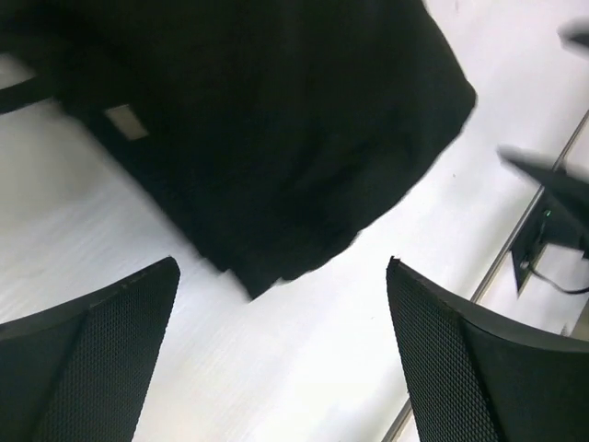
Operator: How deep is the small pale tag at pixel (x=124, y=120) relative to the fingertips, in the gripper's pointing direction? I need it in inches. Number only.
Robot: 2.4
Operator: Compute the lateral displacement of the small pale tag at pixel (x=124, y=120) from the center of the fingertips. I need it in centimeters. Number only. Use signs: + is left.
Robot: +7.4
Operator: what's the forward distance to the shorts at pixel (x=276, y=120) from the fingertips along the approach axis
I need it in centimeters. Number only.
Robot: 8.0
